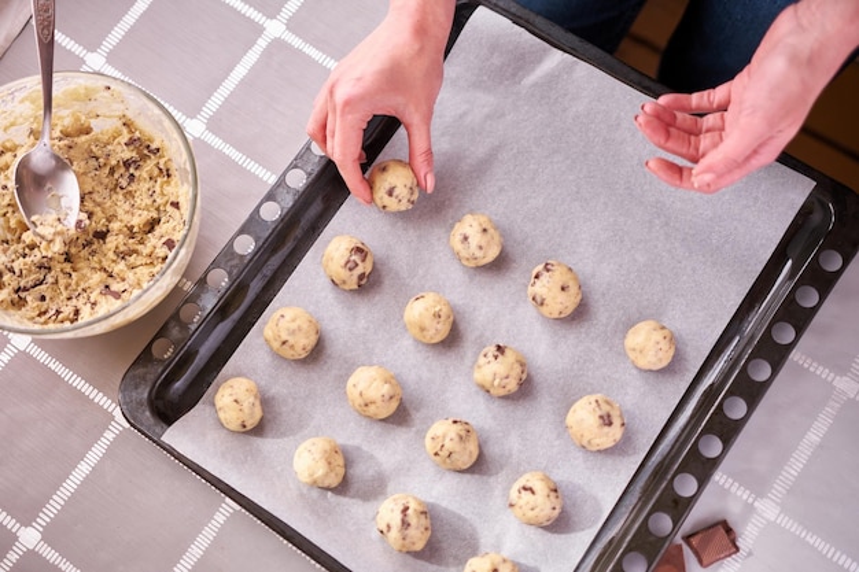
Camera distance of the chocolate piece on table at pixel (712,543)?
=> 85.7 centimetres
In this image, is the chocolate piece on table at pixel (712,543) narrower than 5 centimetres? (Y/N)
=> Y
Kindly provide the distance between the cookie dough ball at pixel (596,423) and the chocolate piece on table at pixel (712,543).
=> 11.3 centimetres
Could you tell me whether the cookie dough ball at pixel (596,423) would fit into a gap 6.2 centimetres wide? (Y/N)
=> Y
